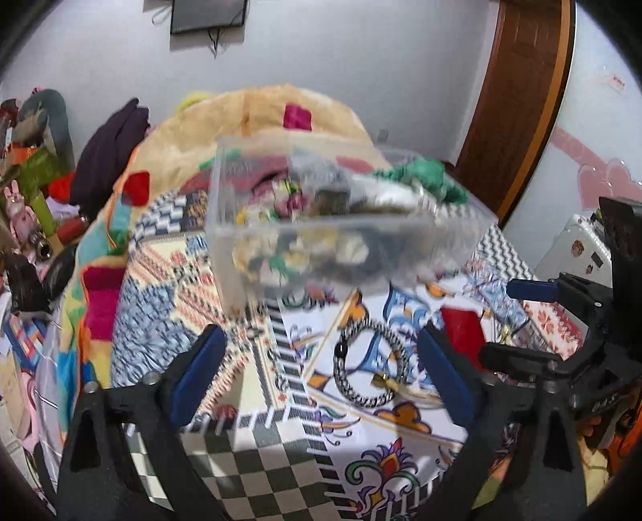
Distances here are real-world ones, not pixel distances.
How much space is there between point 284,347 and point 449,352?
0.360 ft

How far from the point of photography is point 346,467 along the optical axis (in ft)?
0.343

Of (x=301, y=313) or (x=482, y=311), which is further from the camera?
(x=482, y=311)

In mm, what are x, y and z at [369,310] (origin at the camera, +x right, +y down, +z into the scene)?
(38, 42, 193)

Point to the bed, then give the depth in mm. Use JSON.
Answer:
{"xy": [305, 453], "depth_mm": 109}

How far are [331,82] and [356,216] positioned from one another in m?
1.504

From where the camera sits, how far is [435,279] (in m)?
0.232

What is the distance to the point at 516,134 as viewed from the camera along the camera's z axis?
127.2cm

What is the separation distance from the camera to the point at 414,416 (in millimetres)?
132

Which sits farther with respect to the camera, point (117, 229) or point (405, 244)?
point (117, 229)

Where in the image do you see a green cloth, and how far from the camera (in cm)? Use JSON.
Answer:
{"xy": [425, 176], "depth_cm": 19.7}

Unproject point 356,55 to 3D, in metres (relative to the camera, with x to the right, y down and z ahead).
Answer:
(0.220, -1.274, 1.143)

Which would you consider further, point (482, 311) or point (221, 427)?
point (482, 311)

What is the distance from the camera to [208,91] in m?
1.058

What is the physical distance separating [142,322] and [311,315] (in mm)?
132

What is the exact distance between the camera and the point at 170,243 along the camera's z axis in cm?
20.7

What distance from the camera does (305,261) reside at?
159 millimetres

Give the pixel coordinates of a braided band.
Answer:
(369, 363)

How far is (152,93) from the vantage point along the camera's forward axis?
0.906 meters

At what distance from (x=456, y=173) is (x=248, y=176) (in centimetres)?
234.3
